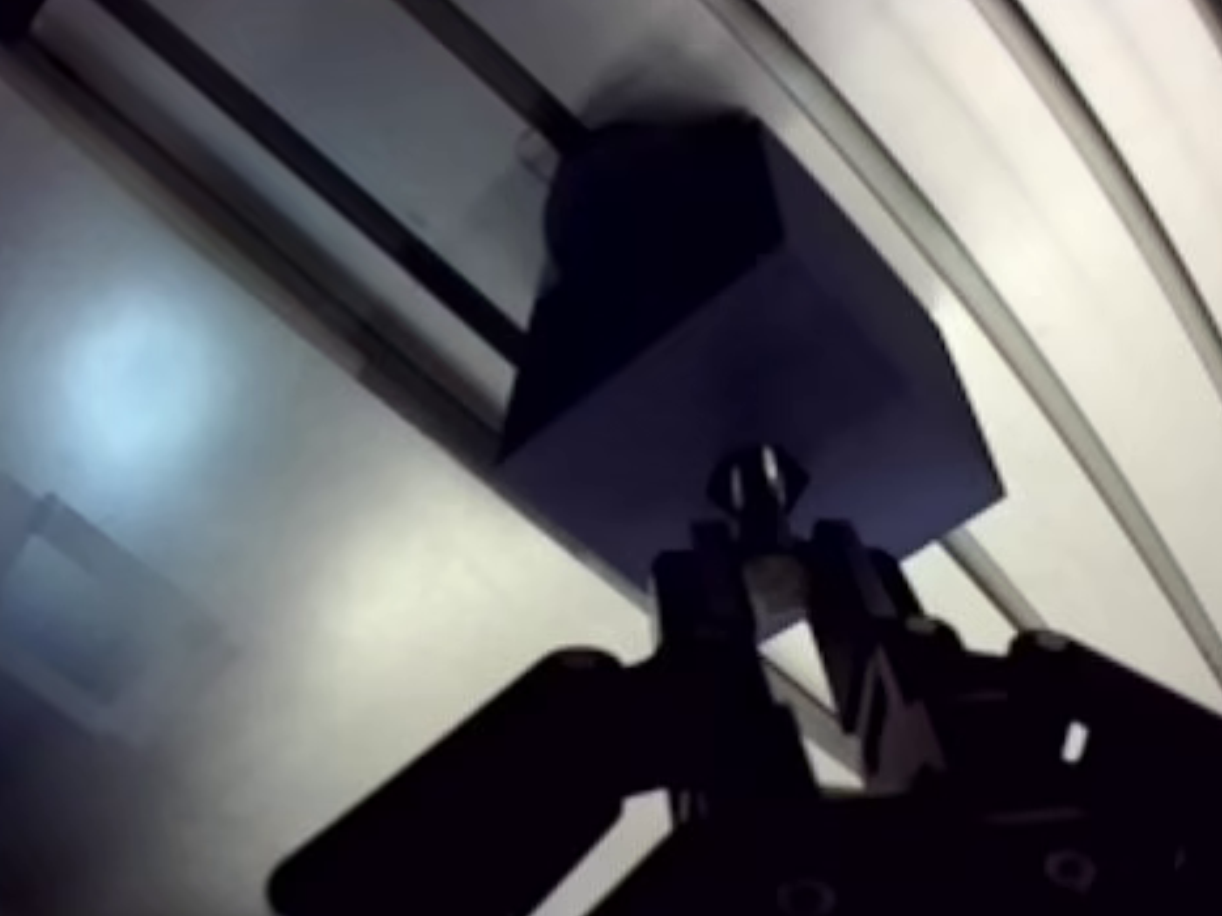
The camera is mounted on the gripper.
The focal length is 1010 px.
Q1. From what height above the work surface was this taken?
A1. ~22.6 cm

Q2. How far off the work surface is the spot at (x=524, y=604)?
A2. ~0.0 cm

